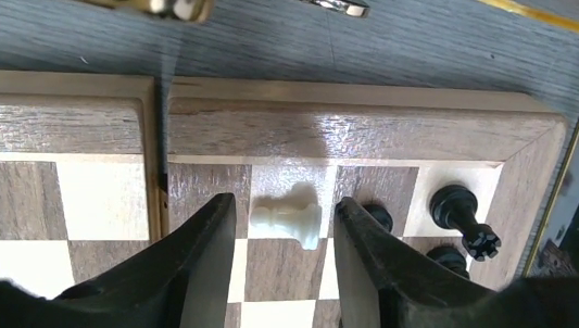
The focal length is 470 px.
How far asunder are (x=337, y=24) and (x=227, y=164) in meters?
0.06

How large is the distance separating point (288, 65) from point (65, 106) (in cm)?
7.6

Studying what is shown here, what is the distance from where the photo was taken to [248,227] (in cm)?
17.1

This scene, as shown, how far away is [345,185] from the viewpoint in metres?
0.17

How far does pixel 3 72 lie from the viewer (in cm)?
15.4

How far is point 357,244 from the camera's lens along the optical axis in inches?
3.83

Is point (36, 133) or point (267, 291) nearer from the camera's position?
point (36, 133)

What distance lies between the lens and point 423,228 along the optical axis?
7.15 inches

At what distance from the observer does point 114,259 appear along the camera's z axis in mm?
168

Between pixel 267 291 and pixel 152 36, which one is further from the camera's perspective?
pixel 267 291

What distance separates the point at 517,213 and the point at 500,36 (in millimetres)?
69

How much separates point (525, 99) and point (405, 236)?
71 mm

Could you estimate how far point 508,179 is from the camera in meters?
0.18

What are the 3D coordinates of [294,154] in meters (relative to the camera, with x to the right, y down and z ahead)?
(0.002, -0.003, 0.159)

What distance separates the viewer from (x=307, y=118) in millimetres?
154

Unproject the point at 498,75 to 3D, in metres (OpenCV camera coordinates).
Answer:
(0.082, -0.035, 0.183)

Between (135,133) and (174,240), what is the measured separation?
58 mm

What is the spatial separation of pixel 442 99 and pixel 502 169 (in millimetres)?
35

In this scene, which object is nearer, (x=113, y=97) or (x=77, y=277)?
(x=113, y=97)

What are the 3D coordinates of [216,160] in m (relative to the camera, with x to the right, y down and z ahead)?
(-0.024, -0.001, 0.157)

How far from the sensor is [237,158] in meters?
0.16
